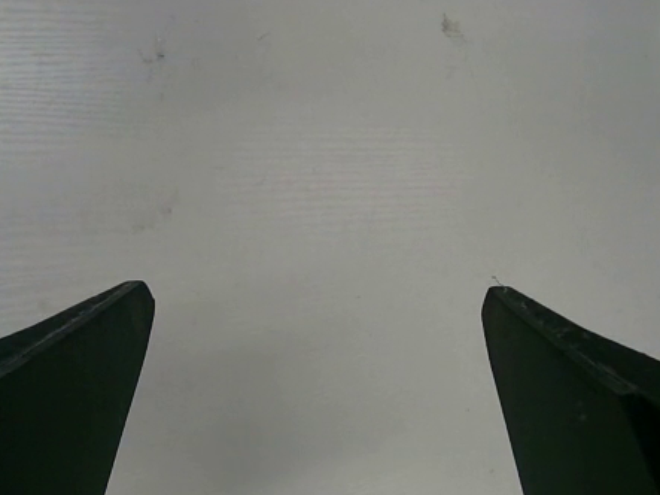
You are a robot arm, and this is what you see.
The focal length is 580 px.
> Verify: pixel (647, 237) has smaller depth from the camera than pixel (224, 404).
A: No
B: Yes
A
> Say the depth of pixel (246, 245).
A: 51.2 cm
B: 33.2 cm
B
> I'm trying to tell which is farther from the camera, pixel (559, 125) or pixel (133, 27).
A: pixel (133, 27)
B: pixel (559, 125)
B
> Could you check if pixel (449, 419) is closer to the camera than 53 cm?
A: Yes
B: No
A
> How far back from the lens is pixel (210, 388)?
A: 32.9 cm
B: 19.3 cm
A
